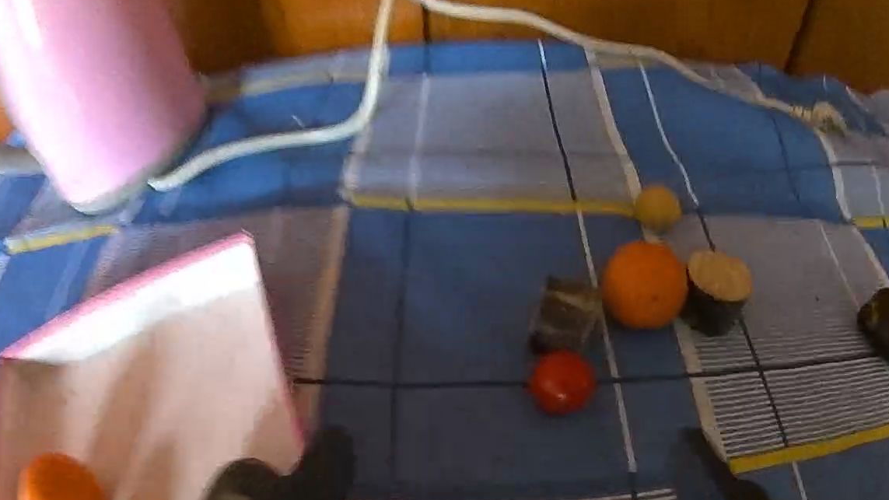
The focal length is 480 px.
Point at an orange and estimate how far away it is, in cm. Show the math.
Location: (646, 279)
Endpoints: (636, 328), (652, 243)
Span in pixels = √((652 − 636)² + (328 − 243)²) = 86 px
Actual span ≈ 3.9 cm
Distance = focal length × actual span ÷ span in pixels = 480 × 3.9 ÷ 86 = 21.8 cm
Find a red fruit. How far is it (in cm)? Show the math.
Location: (564, 381)
Endpoints: (534, 398), (589, 365)
Span in pixels = √((589 − 534)² + (398 − 365)²) = 64 px
Actual span ≈ 2.5 cm
Distance = focal length × actual span ÷ span in pixels = 480 × 2.5 ÷ 64 = 18.8 cm
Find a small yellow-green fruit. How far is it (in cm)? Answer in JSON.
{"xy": [659, 209], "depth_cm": 25.2}
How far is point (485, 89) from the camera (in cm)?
33.6
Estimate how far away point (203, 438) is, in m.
0.169
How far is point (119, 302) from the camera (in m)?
0.180
